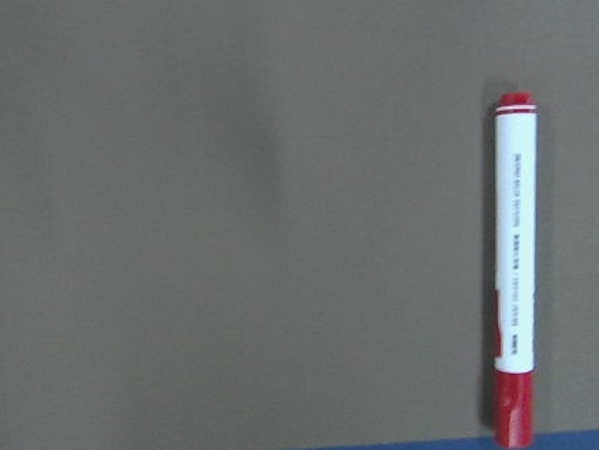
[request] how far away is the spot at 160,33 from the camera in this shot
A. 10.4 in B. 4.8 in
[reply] A.
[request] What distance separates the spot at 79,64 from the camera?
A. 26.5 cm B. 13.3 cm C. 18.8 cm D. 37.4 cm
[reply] A.
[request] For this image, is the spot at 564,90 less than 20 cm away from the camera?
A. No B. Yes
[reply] A.
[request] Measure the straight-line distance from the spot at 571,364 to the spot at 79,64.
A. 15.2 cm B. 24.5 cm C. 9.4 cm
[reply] B.
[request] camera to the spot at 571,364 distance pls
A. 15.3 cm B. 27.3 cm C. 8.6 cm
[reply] B.
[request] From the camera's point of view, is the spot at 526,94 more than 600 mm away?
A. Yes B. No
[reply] B.
